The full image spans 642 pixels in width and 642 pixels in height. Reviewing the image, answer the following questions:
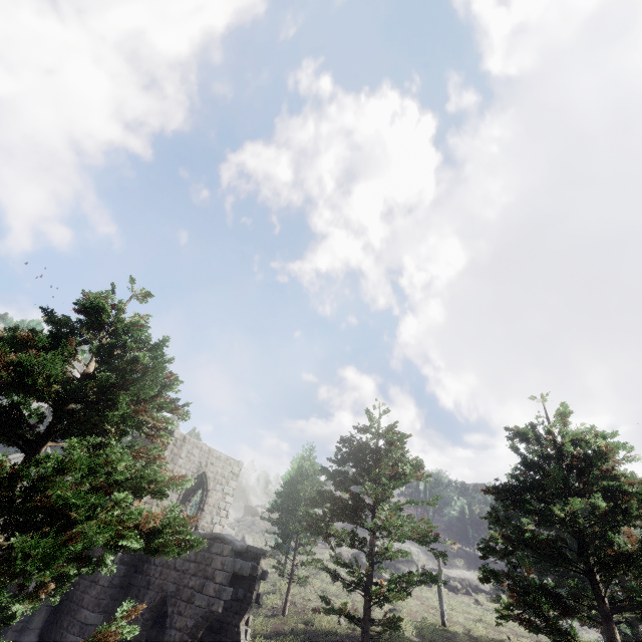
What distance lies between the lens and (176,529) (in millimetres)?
5633

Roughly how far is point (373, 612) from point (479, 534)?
147ft

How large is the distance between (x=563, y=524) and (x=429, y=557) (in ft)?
194

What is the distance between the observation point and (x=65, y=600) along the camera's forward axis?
14750 millimetres

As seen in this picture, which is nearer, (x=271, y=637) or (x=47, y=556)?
(x=47, y=556)

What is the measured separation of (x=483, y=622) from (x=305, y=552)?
62.0 feet

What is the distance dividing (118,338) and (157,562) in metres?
14.1

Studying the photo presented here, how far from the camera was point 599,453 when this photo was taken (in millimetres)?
8141

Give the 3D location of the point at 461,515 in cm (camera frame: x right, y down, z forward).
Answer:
(2674, 3683, 6091)

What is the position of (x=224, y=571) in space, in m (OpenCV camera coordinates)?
(-3.88, 10.04, 12.88)

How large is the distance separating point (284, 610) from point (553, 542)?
63.7 ft

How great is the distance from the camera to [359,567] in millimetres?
12320

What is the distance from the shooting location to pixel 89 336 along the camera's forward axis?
275 inches

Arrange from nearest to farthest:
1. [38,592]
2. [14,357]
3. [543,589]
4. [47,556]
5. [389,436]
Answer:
[47,556] → [14,357] → [38,592] → [543,589] → [389,436]

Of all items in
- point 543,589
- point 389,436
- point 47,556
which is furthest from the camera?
point 389,436

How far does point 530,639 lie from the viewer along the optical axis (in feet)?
78.9

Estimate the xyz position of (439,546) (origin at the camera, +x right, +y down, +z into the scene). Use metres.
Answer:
(22.40, 42.44, 60.50)

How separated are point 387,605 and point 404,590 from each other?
626 inches

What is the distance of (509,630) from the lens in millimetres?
26062

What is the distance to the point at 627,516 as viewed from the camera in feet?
21.8

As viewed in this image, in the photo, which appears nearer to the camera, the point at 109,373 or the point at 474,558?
the point at 109,373

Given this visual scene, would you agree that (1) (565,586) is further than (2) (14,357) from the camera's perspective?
Yes

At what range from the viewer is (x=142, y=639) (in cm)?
1313
